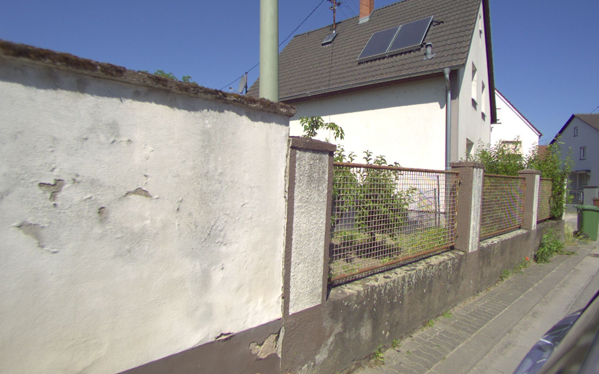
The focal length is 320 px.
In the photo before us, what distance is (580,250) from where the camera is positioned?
24.0ft

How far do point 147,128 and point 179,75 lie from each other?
25 centimetres

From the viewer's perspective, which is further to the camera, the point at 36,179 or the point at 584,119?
the point at 584,119

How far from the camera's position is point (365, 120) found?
10719 millimetres

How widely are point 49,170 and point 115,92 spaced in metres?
0.38

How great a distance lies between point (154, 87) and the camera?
137cm

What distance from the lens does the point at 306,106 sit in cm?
184

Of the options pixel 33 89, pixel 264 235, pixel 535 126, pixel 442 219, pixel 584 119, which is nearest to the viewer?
pixel 33 89

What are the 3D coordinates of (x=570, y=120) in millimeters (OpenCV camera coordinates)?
(31769, -7457, 37609)

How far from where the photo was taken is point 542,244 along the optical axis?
6518 mm

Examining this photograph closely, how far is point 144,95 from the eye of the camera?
1.43m

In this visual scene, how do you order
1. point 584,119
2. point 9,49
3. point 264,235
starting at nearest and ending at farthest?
point 9,49
point 264,235
point 584,119

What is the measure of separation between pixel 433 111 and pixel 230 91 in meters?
9.20

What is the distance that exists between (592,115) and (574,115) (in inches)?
69.9

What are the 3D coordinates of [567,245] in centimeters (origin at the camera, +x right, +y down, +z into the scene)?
(615, 129, 740)

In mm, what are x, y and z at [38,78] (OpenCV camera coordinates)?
(-975, -390, 1169)

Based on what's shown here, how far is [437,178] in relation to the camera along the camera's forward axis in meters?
3.58

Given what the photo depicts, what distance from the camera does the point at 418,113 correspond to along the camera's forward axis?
973 centimetres

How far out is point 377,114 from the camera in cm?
1049

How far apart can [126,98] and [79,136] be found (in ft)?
0.74

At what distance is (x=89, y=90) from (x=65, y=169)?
0.31 m

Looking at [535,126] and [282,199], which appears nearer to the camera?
[282,199]

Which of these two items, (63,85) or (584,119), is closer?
(63,85)
